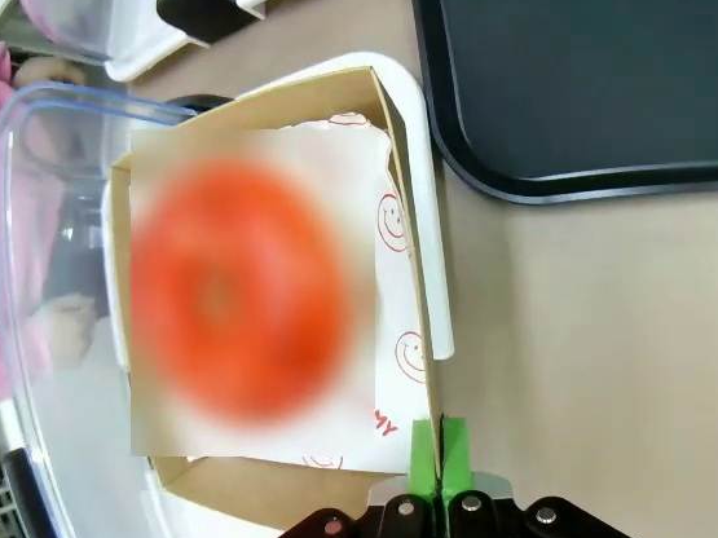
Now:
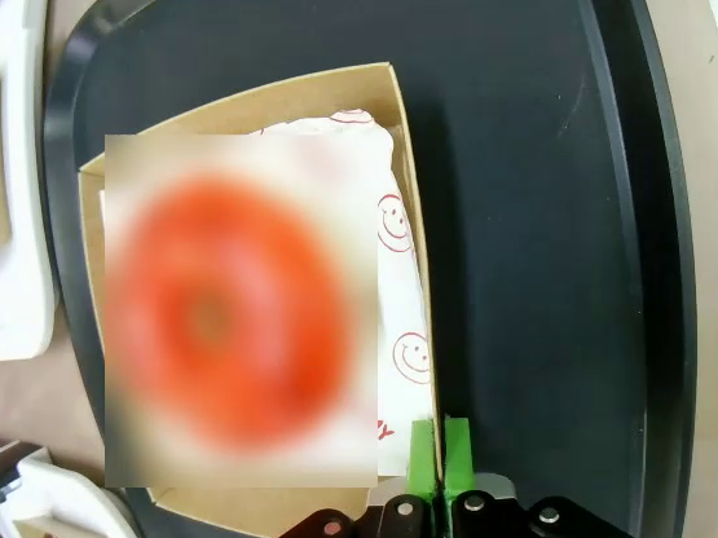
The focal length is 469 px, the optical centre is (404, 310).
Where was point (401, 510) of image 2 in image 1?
on the gripper
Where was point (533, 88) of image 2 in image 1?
out of view
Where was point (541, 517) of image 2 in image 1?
on the gripper
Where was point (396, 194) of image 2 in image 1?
moved
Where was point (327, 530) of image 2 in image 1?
on the gripper
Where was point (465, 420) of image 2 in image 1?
on the gripper
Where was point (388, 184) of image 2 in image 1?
moved
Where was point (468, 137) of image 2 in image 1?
out of view
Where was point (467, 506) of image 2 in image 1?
on the gripper
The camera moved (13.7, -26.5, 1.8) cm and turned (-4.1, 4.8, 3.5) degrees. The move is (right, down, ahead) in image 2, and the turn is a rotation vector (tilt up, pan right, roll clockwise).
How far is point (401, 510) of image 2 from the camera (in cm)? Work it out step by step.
In image 1: it moves with the camera, so can't triangulate
Depth by eye ≈ 10.1 cm
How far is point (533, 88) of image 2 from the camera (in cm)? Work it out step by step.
In image 1: out of view, so can't triangulate
Depth by eye ≈ 13.1 cm
